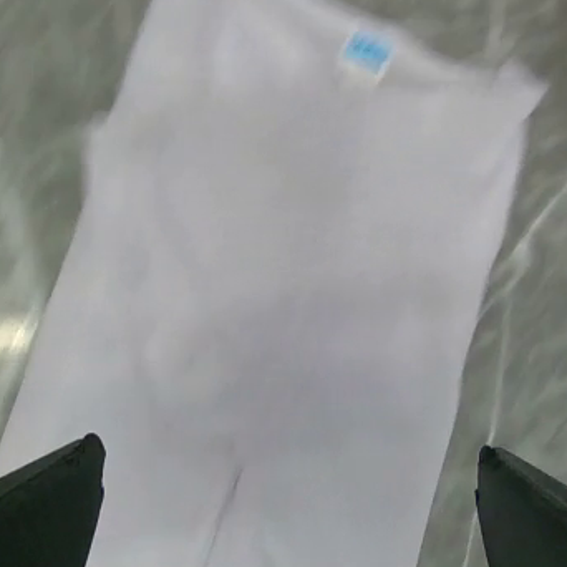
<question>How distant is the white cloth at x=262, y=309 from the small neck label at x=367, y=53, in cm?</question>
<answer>14.6 cm</answer>
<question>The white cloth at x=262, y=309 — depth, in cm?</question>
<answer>32.7 cm</answer>
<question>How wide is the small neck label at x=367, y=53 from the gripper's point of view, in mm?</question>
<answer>26 mm</answer>
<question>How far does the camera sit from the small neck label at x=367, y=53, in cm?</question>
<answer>33.9 cm</answer>
